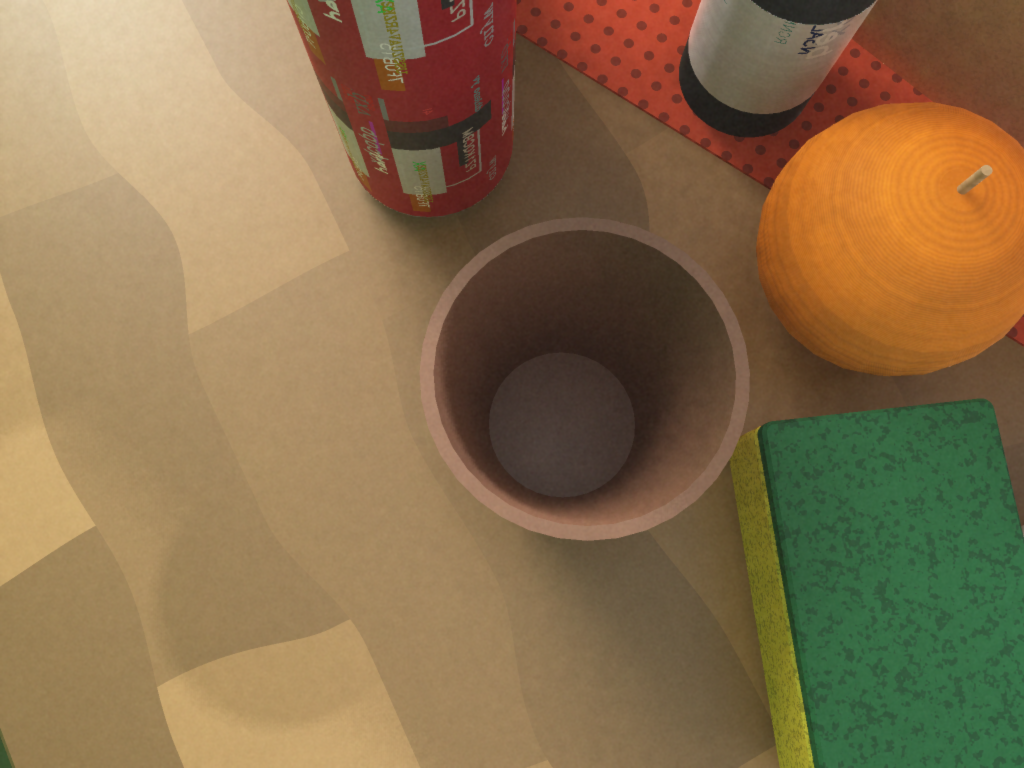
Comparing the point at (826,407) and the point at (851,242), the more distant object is the point at (826,407).
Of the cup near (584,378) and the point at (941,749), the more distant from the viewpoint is the cup near (584,378).
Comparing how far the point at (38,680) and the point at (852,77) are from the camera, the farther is the point at (852,77).
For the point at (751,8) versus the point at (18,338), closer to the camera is the point at (751,8).
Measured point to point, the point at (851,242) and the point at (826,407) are 6.9 cm apart.
